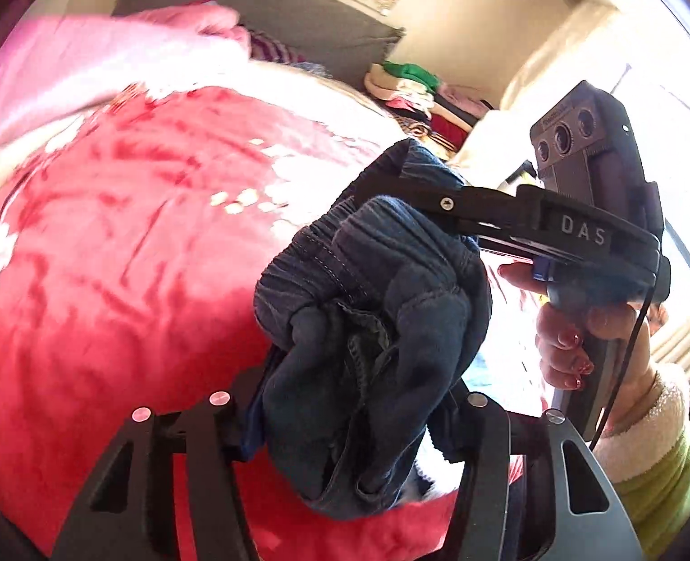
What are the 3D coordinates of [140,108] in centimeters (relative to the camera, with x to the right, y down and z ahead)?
(-33.5, -27.9, 29.3)

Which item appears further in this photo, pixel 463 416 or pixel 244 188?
pixel 244 188

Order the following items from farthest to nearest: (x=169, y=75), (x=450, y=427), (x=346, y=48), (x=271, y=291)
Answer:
(x=346, y=48), (x=169, y=75), (x=271, y=291), (x=450, y=427)

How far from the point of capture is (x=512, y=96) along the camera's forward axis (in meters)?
1.47

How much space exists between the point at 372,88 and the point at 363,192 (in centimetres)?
196.9

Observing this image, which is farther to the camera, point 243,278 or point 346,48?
point 346,48

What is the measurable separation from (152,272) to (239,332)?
8.5cm

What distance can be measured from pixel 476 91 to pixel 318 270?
255.8 cm

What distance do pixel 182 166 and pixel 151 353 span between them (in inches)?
8.28

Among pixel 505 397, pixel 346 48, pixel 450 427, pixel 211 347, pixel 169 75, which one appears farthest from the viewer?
pixel 346 48

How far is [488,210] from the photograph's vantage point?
86mm

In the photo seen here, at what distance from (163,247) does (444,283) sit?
215 mm

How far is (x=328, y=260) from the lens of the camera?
0.301 ft

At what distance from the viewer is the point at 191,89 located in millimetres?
391

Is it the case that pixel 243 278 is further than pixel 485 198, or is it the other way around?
pixel 243 278

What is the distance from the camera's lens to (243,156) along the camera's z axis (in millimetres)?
319

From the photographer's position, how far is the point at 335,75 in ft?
5.17

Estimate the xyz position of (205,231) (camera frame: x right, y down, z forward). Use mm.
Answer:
(-126, -44, 226)

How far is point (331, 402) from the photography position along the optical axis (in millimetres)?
86

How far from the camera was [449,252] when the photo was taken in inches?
3.20

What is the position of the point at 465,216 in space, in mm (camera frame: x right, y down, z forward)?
(44, -23, 92)

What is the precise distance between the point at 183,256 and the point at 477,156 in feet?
6.19

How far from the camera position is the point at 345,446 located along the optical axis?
0.08 m
